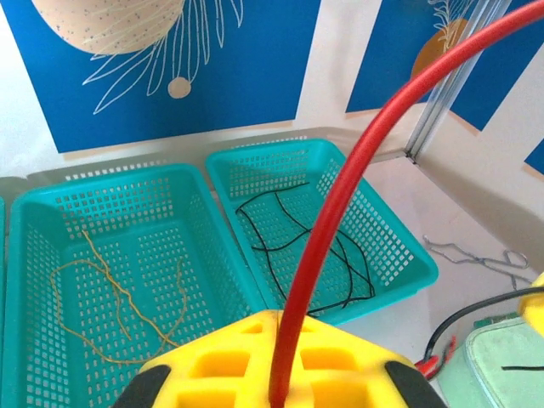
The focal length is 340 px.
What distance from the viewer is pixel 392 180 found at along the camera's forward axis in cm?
78.6

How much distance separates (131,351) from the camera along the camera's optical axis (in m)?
0.438

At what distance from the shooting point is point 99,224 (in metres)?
0.539

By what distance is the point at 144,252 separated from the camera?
0.546 m

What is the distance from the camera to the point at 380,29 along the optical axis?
23.88 inches

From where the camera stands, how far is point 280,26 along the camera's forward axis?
1.705 ft

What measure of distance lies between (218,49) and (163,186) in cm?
23.3

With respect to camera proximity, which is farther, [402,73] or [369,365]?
[402,73]

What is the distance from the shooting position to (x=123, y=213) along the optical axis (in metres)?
0.549

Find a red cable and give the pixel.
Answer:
(340,204)

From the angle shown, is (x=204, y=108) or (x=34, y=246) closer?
(x=34, y=246)

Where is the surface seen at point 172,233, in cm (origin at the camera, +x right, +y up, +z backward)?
(-17.4, -5.2, -58.0)

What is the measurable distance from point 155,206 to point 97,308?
0.593 ft

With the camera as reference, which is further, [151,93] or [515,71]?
[515,71]

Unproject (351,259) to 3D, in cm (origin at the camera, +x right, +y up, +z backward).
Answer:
(14.0, -10.0, -59.5)

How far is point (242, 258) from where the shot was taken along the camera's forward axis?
0.451m

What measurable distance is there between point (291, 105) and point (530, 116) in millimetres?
481

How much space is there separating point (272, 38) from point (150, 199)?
1.073ft
